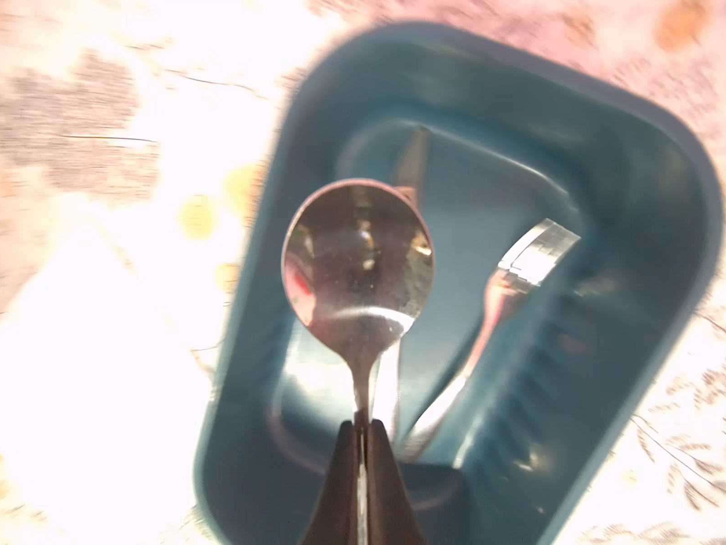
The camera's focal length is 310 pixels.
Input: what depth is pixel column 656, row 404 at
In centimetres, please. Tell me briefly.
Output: 18.1 cm from the camera.
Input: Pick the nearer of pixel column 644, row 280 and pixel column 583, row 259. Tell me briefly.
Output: pixel column 644, row 280
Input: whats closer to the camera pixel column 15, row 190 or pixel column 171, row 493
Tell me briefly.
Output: Pixel column 15, row 190 is closest.
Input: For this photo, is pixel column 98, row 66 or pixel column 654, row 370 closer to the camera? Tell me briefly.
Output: Pixel column 654, row 370 is closest.
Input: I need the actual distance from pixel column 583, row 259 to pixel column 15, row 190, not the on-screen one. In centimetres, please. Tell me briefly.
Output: ~36.4 cm
